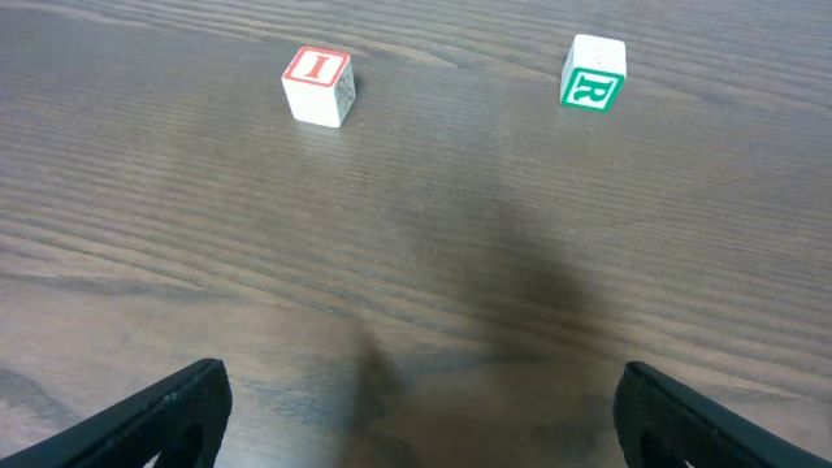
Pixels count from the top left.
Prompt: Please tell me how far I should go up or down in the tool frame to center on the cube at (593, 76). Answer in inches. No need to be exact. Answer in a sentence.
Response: The gripper's vertical error to the cube at (593, 76), expressed in its own frame, is 2 in up.

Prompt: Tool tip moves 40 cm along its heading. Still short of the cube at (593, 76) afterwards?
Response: No

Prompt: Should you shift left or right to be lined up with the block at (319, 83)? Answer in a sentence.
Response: Relative to the gripper, the block at (319, 83) is on the left.

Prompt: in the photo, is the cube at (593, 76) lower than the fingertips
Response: No.

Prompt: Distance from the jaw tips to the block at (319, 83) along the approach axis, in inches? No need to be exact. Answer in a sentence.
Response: Along the tool axis, the block at (319, 83) sits beyond the tool tip by 7 in.

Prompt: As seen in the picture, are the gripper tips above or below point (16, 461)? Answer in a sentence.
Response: In the picture, the gripper tips are above point (16, 461).

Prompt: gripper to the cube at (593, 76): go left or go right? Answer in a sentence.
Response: In this image, the cube at (593, 76) sits on the gripper's right.

